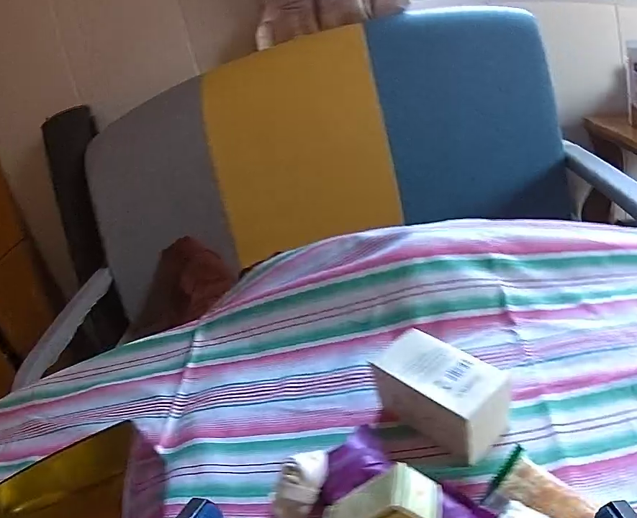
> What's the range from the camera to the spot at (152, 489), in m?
approx. 0.303 meters
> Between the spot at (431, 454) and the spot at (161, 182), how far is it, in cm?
approx. 91.8 centimeters
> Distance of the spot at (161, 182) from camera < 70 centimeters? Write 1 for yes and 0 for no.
0
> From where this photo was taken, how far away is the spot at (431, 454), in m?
approx. 0.286 meters
